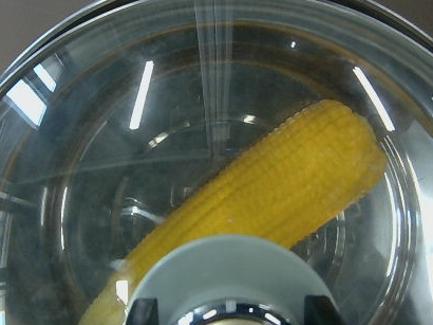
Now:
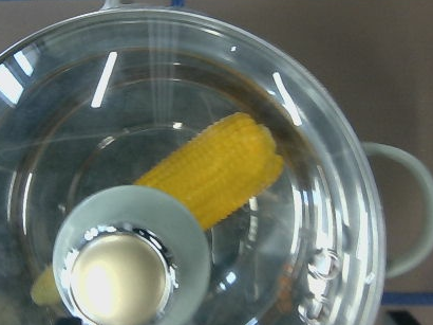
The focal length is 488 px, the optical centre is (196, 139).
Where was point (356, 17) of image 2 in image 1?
out of view
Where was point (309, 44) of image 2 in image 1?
hidden
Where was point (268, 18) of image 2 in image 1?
out of view
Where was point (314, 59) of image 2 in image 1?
hidden
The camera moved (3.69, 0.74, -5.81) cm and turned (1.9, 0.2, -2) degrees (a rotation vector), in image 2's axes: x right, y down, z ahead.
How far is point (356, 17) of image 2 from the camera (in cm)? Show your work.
Match in image 1: out of view, so can't triangulate
Depth ≈ 36.7 cm
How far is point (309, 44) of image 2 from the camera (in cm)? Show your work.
Match in image 1: hidden, so can't triangulate
Depth ≈ 37.0 cm
